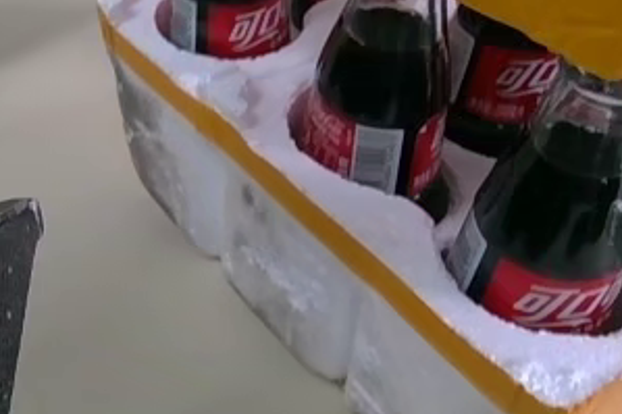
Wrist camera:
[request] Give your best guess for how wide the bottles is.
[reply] 44 mm
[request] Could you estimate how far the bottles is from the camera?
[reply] 266 mm
